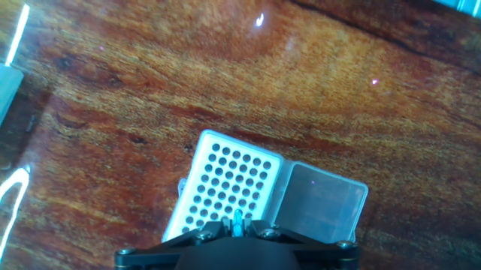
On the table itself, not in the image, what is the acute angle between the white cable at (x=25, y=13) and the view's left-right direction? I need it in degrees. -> 74°
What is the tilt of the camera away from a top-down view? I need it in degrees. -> 3°
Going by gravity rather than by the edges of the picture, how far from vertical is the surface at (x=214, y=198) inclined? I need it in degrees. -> 90°
